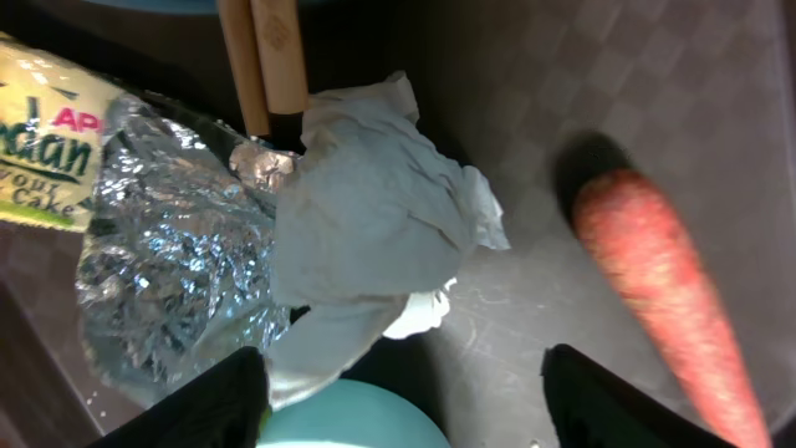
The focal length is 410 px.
Along the approach vector, what's the offset from the TCP to the yellow-green snack packet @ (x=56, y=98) in centimeters? About 4.8 cm.
Is the closest approach of the TCP's axis to the carrot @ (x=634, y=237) within 3 cm? Write 1 for yes and 0 for no. 0
how far should the hand go to the side and up or down to be in front of the yellow-green snack packet
(Unit: centimeters) Left: 9.9 cm / up: 5.4 cm.
Tell me how far into the scene the carrot sits, measured from the camera. (Unit: centimeters) About 11.5 cm.
